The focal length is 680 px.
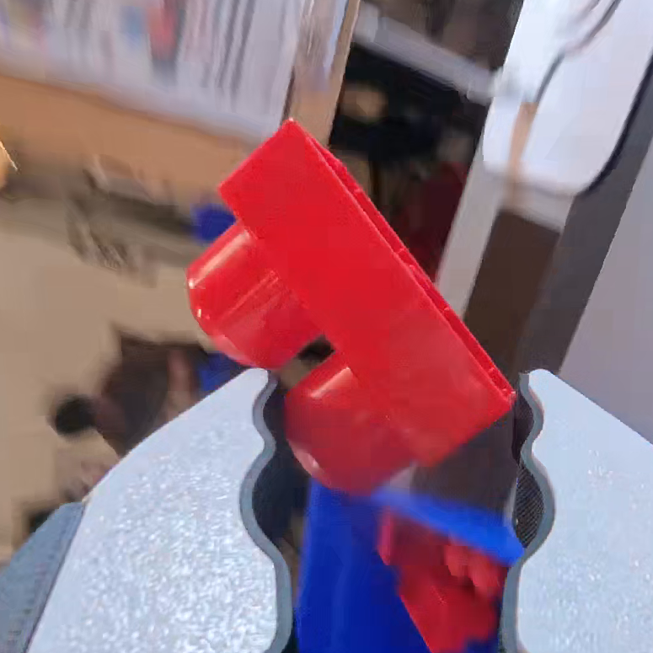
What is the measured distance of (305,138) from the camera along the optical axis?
0.12 metres

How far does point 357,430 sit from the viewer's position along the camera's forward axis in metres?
0.12

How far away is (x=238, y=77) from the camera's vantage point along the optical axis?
0.34m

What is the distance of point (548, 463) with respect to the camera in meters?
0.10

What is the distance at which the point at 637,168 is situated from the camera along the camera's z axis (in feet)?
1.08

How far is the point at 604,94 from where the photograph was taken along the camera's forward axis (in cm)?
36.6

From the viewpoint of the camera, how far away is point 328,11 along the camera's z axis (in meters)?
0.32
